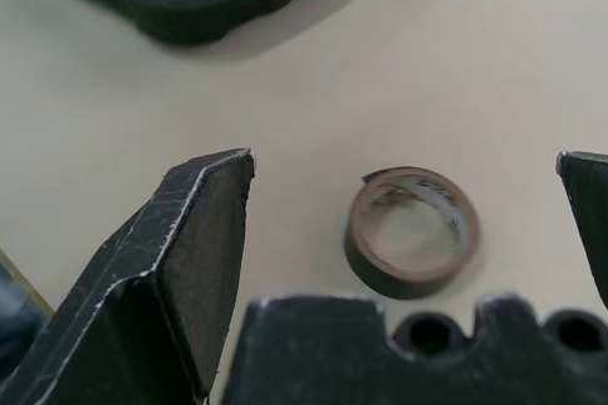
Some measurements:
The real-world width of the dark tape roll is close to 0.051 metres.
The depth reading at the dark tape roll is 0.204 metres.
